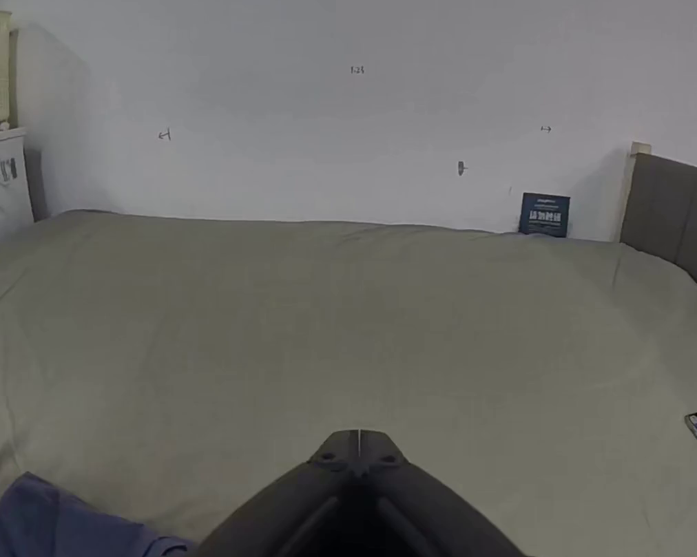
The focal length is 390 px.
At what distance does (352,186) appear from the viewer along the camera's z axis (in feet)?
3.932

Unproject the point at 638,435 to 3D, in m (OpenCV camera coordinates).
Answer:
(0.365, 0.204, 0.382)

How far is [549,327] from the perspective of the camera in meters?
0.618

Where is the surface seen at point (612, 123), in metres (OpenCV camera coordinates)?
(0.881, -0.514, 1.044)

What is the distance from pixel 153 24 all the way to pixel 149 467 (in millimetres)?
1297

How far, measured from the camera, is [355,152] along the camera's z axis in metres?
1.156

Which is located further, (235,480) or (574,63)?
(574,63)

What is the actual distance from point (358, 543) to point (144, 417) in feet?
1.392

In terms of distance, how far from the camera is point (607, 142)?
42.22 inches

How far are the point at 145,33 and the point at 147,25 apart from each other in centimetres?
2.7

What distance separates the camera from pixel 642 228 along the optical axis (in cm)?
96.8

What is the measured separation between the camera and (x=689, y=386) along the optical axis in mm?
435

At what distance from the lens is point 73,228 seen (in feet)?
3.393

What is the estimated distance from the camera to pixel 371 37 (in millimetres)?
1012

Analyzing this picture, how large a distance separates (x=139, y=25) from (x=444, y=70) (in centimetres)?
101.7

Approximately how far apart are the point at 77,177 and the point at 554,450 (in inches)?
64.50

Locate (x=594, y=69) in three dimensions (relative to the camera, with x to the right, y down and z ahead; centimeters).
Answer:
(79.2, -67.2, 98.1)

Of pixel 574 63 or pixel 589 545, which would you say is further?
pixel 574 63

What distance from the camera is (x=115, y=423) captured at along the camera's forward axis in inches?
15.48

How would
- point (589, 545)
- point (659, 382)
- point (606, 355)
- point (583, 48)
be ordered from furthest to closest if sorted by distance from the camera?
1. point (583, 48)
2. point (606, 355)
3. point (659, 382)
4. point (589, 545)

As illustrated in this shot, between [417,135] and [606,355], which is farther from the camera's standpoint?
[417,135]

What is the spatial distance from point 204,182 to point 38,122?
808mm

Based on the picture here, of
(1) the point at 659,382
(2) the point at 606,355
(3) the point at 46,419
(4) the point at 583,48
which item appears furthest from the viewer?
(4) the point at 583,48
